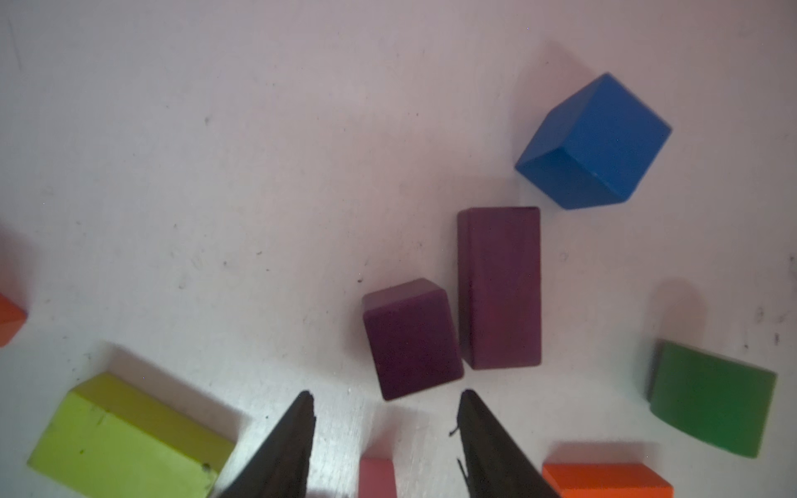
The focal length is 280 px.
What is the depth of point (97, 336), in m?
0.114
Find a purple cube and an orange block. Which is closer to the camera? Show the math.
Purple cube: pixel (411, 340), depth ≈ 9.4 cm
Orange block: pixel (603, 478), depth ≈ 12.1 cm
Compare the depths: 9.4 < 12.1
Closer: purple cube
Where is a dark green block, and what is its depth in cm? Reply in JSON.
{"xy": [712, 397], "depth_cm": 10.6}
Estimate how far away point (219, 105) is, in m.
0.115
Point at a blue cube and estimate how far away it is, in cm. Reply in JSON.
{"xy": [595, 140], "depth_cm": 9.6}
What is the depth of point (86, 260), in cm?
11.3
